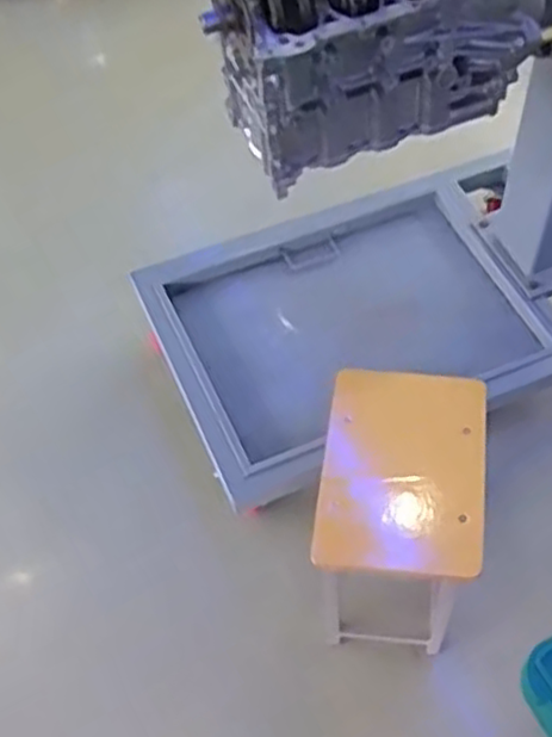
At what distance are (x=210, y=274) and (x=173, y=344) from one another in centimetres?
16.8

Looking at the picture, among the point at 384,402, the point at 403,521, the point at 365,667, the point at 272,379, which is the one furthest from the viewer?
the point at 272,379

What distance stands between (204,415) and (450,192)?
726 millimetres

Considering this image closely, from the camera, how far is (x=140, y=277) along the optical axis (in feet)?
5.55

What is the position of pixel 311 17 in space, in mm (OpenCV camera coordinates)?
(50, -446, 1094)

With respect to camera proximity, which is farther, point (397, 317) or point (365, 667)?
point (397, 317)

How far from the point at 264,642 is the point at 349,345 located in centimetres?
61.3

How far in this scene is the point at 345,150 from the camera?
1.26m

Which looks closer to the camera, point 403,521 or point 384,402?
point 403,521

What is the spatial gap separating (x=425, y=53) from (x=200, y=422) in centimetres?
76.1

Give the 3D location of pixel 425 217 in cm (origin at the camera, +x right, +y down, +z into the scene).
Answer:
(32.6, -32.1, 175.0)

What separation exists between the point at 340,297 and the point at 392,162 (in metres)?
1.01

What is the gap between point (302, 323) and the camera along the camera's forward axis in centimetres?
165.2

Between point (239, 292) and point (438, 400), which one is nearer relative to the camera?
point (438, 400)

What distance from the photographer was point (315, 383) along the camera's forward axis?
1568mm

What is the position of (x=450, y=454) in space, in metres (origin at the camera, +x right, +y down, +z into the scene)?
(0.254, 0.126, 1.126)

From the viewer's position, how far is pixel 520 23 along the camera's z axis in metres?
1.12

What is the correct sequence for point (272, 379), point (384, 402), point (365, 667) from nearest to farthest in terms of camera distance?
1. point (384, 402)
2. point (365, 667)
3. point (272, 379)

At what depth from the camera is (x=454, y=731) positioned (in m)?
1.26

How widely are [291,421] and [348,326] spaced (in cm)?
25.4

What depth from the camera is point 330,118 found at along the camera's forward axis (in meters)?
1.19

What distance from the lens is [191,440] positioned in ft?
7.19

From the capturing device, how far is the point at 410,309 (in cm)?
164.5
